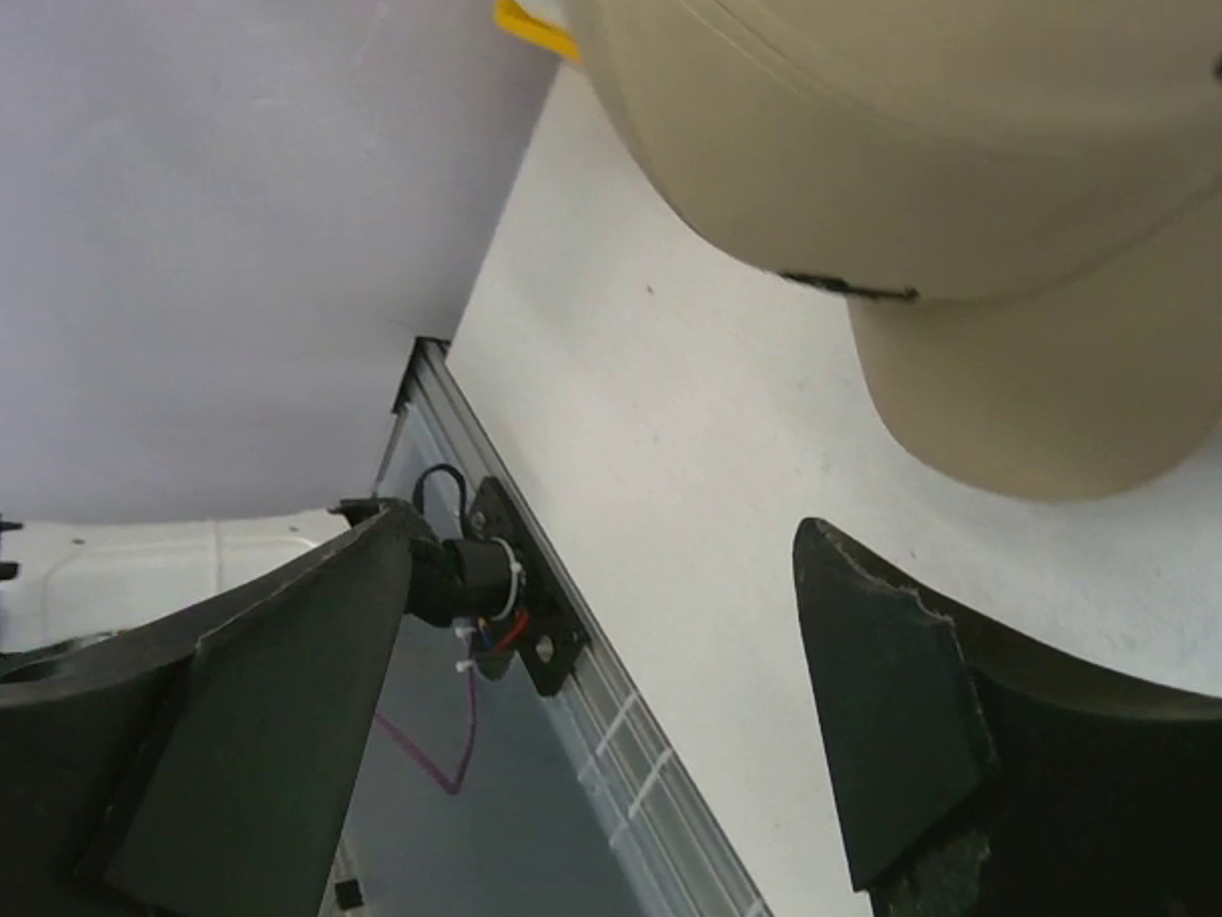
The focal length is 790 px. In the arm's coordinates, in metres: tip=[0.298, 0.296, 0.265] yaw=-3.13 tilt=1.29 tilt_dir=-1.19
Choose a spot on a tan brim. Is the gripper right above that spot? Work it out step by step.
Tan brim: pixel (1076, 390)
Spot straight below the gripper: (1122, 584)
Error right in the picture: about 0.030 m, ignoring height (the point only appears left of the landing spot because of the viewpoint)
Error up in the picture: about 0.052 m
Picture right, in the arm's axes = (cos(yaw), sin(yaw)) = (cos(-3.13), sin(-3.13)) = (-1.000, -0.012)
Picture up, in the arm's axes = (-sin(yaw), cos(yaw)) = (0.012, -1.000)
Move = error right * picture right + error up * picture up = 0.030 * (-1.000, -0.012) + 0.052 * (0.012, -1.000) = (-0.029, -0.052) m
Target = tip + move = (0.298, 0.296) + (-0.029, -0.052) = (0.269, 0.244) m
Distance to move = sqrt((-0.029)^2 + (-0.052)^2) = 0.060 m
Lined up (within 0.02 m)? 0.060 >= 0.02, so no
